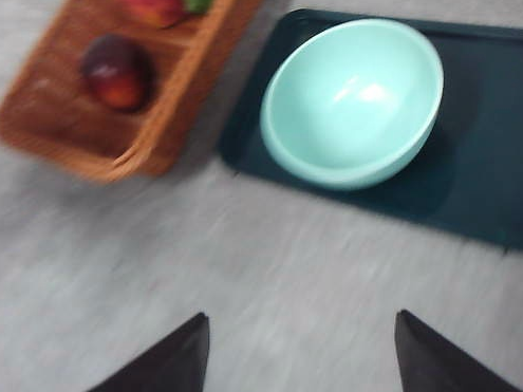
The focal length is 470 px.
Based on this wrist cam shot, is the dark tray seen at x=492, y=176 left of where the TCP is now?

no

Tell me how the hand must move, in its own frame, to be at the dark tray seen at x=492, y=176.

right by 0.129 metres; down by 0.022 metres; forward by 0.204 metres

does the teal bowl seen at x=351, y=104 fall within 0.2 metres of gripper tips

no

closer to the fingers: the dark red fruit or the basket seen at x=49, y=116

the dark red fruit

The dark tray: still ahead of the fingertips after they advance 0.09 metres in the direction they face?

yes

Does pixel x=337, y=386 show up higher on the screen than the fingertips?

no

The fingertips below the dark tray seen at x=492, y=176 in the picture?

yes

